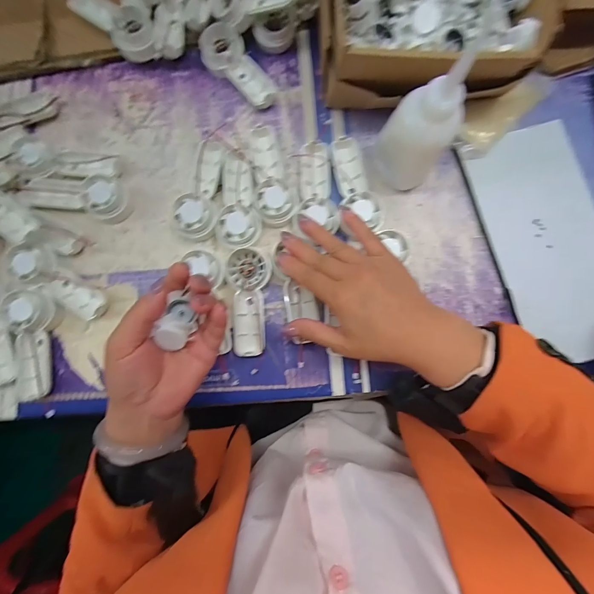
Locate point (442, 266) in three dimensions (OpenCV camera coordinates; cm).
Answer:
(16.0, -3.3, 33.1)

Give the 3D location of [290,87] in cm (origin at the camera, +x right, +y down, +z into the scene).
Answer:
(-0.7, -24.8, 35.6)

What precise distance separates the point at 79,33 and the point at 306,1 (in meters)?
0.284

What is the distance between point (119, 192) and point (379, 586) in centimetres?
41.1

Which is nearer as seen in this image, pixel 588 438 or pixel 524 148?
pixel 588 438

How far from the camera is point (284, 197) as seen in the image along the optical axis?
32.2cm

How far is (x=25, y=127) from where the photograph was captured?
1.131ft

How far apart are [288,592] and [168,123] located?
17.73 inches

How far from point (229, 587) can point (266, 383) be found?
16.1 centimetres

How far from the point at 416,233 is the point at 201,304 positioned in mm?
250

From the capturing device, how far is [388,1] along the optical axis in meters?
0.289

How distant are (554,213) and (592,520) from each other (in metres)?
0.287

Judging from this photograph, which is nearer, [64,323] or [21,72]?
[64,323]

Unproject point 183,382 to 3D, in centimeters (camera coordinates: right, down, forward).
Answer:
(-9.1, 6.9, 24.3)

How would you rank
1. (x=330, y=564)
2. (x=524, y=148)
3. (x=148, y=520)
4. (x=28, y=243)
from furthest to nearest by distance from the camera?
(x=524, y=148), (x=28, y=243), (x=148, y=520), (x=330, y=564)

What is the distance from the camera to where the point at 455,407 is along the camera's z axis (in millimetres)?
239

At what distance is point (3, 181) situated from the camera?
1.076 feet

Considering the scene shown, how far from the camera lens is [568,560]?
18.1 cm

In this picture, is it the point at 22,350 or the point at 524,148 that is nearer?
the point at 22,350

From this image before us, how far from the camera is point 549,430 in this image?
210 mm

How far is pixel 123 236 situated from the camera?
33.9cm

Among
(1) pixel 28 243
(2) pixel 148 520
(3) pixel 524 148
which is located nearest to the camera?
(2) pixel 148 520

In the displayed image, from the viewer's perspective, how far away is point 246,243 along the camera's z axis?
0.318m
